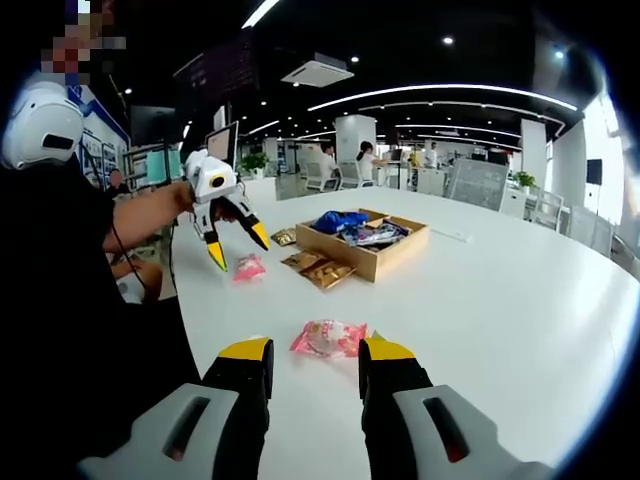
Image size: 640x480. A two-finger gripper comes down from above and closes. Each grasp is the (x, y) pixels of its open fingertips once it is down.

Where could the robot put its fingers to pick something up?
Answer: [[231, 274], [266, 267]]

